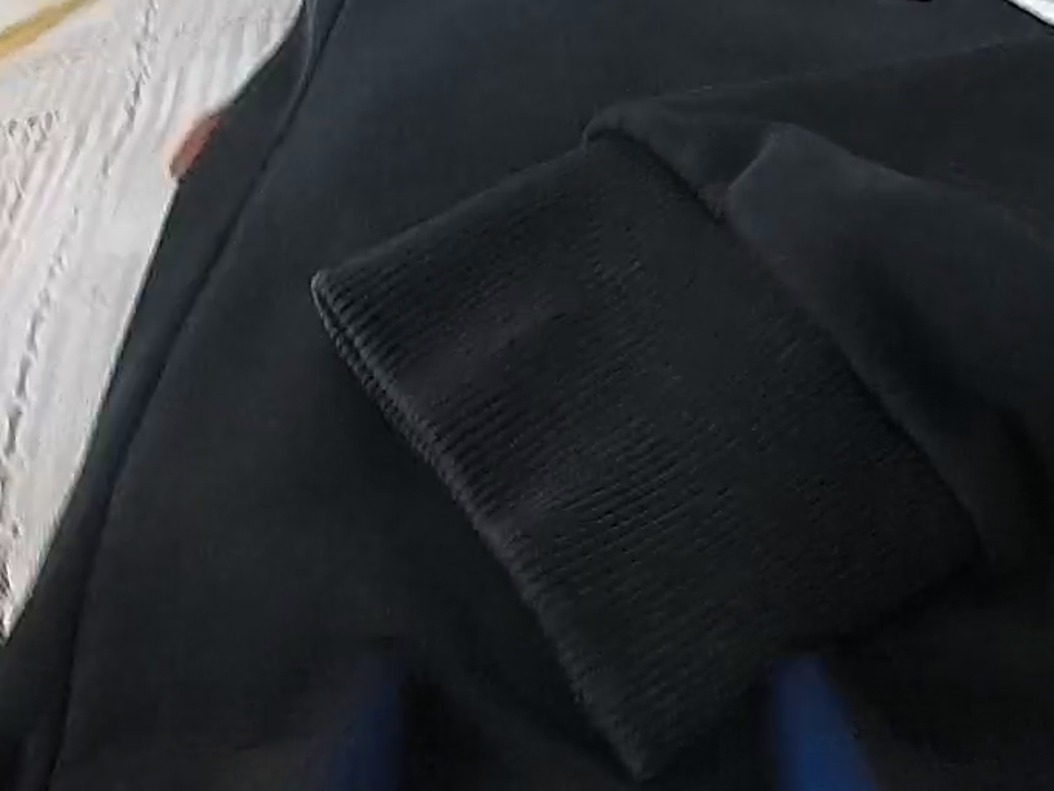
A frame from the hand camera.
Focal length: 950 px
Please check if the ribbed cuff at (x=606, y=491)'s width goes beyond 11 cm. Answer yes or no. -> No
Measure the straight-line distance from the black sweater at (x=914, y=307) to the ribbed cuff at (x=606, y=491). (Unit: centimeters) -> Around 4.9 cm.
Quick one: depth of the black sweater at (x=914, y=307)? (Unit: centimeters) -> Close to 12.5 cm.
